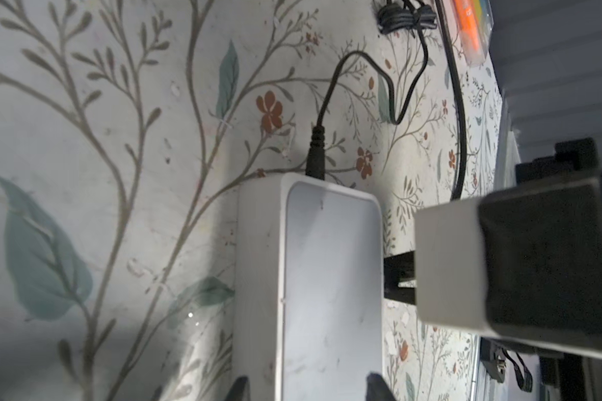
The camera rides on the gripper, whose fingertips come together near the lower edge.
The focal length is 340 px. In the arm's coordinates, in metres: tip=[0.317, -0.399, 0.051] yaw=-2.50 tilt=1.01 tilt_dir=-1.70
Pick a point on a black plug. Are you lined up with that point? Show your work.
Black plug: pixel (315, 153)
Spot straight below the gripper: (272, 387)
Offset right in the picture ≈ 0.036 m
Offset up in the picture ≈ 0.079 m
Picture right, in the arm's axes = (cos(yaw), sin(yaw)) = (cos(-2.50), sin(-2.50)) = (-0.801, -0.598)
Picture up, in the arm's axes = (-sin(yaw), cos(yaw)) = (0.598, -0.801)
Move = offset right × picture right + offset up × picture up = 0.036 × (-0.801, -0.598) + 0.079 × (0.598, -0.801) = (0.018, -0.085) m
Goal = tip + move = (0.317, -0.399) + (0.018, -0.085) = (0.335, -0.484) m
Distance to move = √(0.018² + (-0.085)²) = 0.087 m
Lined up (within 0.02 m)? 0.087 ≥ 0.02, so no
